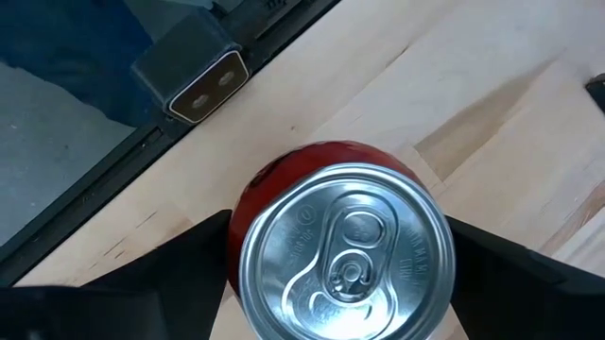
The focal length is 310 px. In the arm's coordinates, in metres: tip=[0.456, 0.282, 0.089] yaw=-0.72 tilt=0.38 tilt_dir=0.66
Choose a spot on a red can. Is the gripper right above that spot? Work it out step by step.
Red can: pixel (345, 255)
Where the gripper would land: (338, 221)
Gap right in the image ≈ -0.004 m
Gap up in the image ≈ -0.003 m
Image right, in the arm's axes = (cos(yaw), sin(yaw)) = (cos(-0.72), sin(-0.72)) = (0.752, -0.659)
Image up, in the arm's axes = (-sin(yaw), cos(yaw)) = (0.659, 0.752)
Move = gap right * image right + gap up * image up = -0.004 * (0.752, -0.659) + (-0.003) * (0.659, 0.752) = (-0.005, 0.000) m
Target = tip + move = (0.456, 0.282) + (-0.005, 0.000) = (0.451, 0.282) m
Length of the move = sqrt((-0.005)^2 + 0.000^2) = 0.005 m
Lined up (within 0.02 m)? 0.005 < 0.02, so yes
